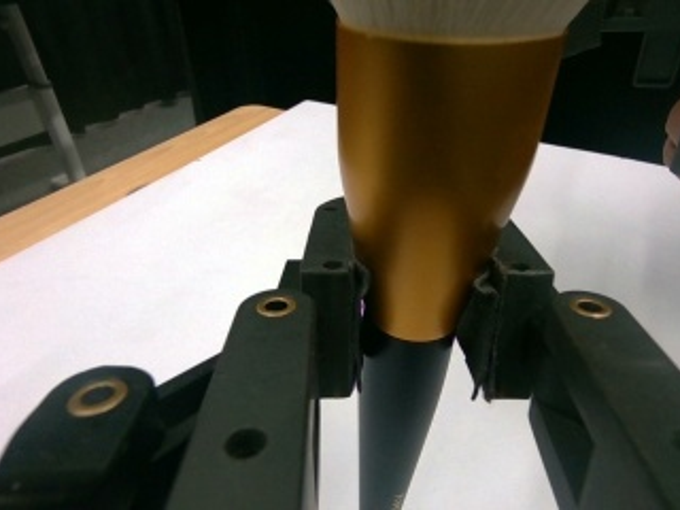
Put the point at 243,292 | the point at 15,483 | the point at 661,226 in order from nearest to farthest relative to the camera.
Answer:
the point at 15,483
the point at 243,292
the point at 661,226

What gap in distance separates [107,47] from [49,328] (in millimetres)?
2281

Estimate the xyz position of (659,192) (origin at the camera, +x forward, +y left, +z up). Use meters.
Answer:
(0.401, -0.294, 0.058)

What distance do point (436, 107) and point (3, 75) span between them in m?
2.021

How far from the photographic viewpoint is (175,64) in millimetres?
2486

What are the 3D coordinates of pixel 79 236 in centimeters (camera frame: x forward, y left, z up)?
(36.0, 19.5, 1.3)

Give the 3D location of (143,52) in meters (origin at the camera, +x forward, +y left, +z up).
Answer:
(2.306, 0.950, 0.987)

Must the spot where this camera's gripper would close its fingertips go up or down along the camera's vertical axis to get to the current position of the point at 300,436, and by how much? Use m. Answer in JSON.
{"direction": "down", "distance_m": 0.025}

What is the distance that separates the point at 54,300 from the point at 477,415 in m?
0.264

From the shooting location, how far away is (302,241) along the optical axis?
1.147 feet

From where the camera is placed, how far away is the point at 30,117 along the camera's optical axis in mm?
1631

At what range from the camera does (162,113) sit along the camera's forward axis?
249.4cm

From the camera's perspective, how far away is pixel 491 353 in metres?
0.085

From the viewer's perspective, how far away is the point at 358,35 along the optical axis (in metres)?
0.063

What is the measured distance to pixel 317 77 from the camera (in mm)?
1125

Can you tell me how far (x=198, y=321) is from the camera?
0.931 feet

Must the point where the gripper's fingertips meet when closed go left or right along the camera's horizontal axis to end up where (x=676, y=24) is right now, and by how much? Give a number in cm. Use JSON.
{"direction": "right", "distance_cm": 13.2}

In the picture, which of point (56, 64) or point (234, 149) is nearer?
point (234, 149)

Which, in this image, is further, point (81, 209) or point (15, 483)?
point (81, 209)

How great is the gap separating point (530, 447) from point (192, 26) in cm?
137.0

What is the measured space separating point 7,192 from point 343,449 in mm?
2012

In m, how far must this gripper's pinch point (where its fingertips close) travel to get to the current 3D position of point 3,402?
0.237

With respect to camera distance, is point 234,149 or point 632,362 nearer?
point 632,362

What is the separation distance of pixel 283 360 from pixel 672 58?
0.238m

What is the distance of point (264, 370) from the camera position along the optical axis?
6.3 cm

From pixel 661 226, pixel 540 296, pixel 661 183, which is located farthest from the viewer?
pixel 661 183

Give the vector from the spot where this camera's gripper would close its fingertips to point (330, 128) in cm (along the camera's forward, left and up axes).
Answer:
(42.2, 2.3, 14.0)
